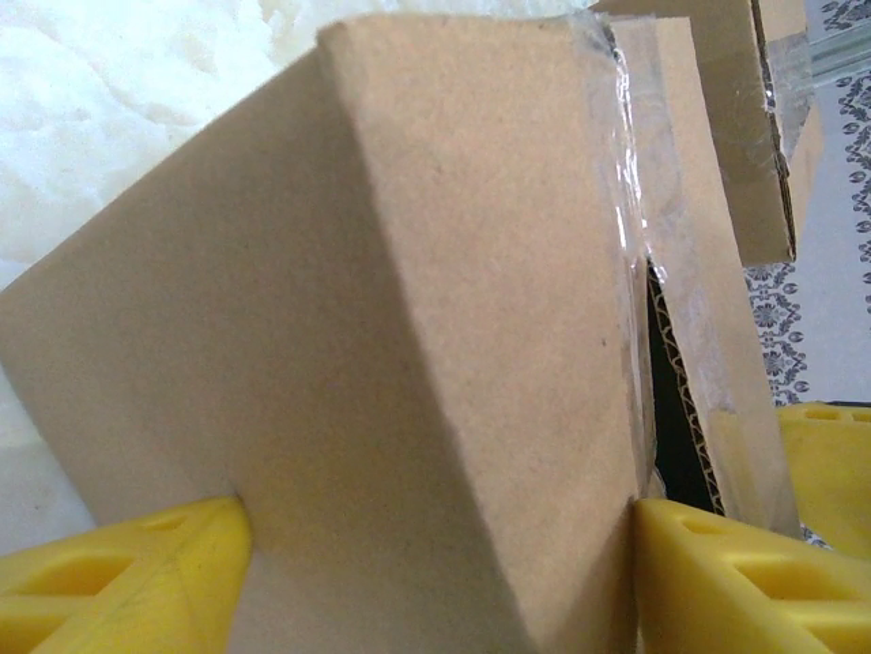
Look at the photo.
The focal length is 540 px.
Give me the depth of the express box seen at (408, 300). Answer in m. From where the picture was taken, the express box seen at (408, 300) is about 0.057 m away.
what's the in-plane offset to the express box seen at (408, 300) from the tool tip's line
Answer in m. Relative to where the gripper currently aims, the express box seen at (408, 300) lies 0.003 m to the left and 0.050 m up.
